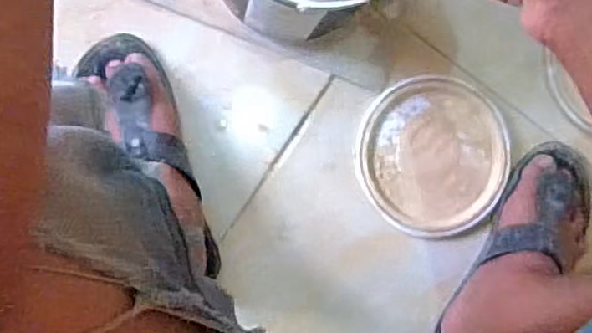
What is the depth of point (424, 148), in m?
0.72
